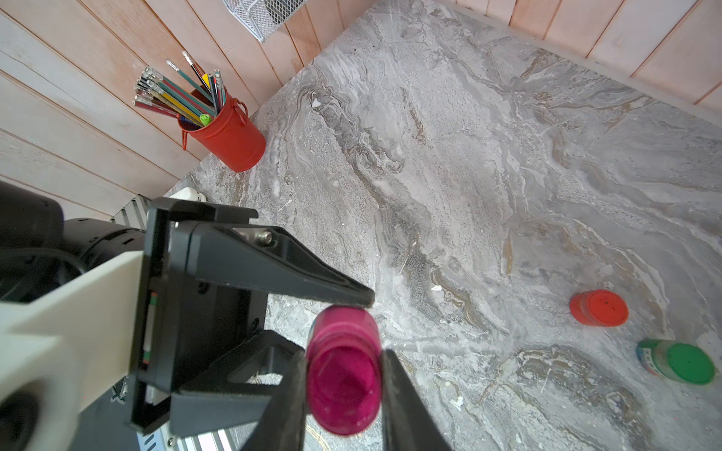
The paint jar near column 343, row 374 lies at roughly 8.5 centimeters from the camera.
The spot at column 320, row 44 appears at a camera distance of 60.5 centimeters.
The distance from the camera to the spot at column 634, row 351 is 25.9 centimeters.
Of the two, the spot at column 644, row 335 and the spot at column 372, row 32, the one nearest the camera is the spot at column 644, row 335.
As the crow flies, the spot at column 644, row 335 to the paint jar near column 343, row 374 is 36.2 centimeters.
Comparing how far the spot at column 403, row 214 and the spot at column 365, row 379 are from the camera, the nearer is the spot at column 365, row 379.
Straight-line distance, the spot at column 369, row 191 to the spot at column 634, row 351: 34.5 centimeters.
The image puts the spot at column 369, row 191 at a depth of 40.8 centimeters.
